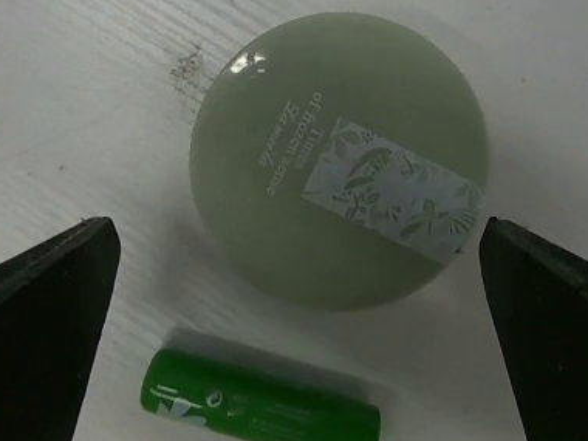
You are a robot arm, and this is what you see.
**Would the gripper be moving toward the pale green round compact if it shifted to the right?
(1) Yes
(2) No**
1

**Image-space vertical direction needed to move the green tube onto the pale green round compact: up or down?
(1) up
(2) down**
1

